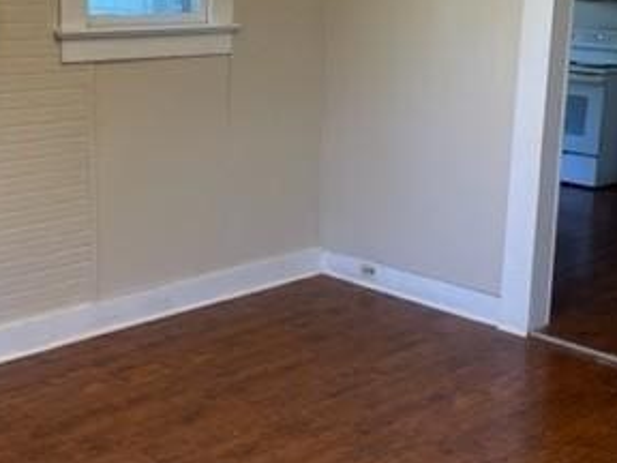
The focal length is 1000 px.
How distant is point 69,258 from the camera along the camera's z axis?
4.12 m

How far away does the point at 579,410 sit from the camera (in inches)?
147

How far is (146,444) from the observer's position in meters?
3.34

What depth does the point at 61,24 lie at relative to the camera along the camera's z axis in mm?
3843

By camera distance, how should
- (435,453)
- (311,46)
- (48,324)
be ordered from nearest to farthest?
1. (435,453)
2. (48,324)
3. (311,46)

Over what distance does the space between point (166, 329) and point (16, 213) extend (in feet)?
2.85

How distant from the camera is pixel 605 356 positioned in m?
4.23

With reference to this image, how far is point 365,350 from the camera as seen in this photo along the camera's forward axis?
4.22 meters

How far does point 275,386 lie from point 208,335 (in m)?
0.59

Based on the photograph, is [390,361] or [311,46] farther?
[311,46]

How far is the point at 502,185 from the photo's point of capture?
4.42m

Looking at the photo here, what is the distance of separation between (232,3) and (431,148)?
1.13m

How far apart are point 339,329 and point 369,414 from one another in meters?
0.86

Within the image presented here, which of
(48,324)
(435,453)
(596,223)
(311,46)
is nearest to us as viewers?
(435,453)

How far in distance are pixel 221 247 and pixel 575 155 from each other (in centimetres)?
353

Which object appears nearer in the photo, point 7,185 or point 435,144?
point 7,185

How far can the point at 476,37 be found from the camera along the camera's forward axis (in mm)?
4368

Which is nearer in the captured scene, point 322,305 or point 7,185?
point 7,185

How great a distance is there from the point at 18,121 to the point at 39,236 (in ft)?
1.60

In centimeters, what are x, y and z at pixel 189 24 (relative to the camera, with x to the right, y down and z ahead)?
(-52, -91, 432)

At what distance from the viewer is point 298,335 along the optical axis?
436 centimetres

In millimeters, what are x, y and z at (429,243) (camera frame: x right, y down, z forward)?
(564, 51, 4756)

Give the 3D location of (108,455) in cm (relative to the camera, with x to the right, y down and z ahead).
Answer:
(-65, 72, 326)
